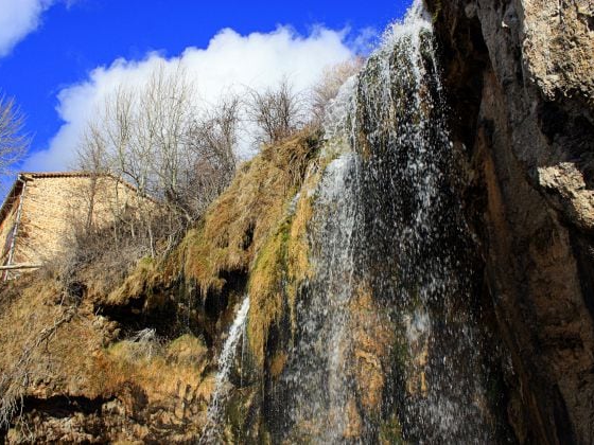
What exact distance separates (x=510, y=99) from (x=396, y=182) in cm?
382

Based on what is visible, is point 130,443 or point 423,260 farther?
point 130,443

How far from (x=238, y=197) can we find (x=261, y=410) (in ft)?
15.2

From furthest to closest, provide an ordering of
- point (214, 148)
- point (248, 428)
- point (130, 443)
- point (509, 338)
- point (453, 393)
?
1. point (214, 148)
2. point (130, 443)
3. point (248, 428)
4. point (453, 393)
5. point (509, 338)

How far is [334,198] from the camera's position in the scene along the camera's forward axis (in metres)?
9.45

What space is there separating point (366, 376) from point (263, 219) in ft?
12.8

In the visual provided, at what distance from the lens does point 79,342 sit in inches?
498

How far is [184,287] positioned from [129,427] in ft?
9.97

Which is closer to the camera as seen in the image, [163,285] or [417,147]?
[417,147]

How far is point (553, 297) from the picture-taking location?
5257mm

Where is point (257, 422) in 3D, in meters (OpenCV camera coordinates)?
(-0.61, 3.05, 8.93)

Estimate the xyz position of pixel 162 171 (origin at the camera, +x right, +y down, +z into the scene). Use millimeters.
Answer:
(-4017, -1540, 17461)

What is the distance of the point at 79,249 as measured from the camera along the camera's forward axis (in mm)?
14505

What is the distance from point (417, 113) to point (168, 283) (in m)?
6.56

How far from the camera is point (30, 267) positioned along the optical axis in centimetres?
1604

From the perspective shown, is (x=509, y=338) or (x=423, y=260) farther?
(x=423, y=260)

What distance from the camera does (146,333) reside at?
40.8ft

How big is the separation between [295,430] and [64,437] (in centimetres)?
638

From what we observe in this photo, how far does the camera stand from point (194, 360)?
11364mm

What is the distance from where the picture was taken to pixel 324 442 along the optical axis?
813 cm

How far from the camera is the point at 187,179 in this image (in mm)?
17459

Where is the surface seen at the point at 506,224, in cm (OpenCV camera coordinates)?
(210, 2, 592)

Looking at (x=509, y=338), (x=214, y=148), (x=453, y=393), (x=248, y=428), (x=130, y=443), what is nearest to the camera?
(x=509, y=338)
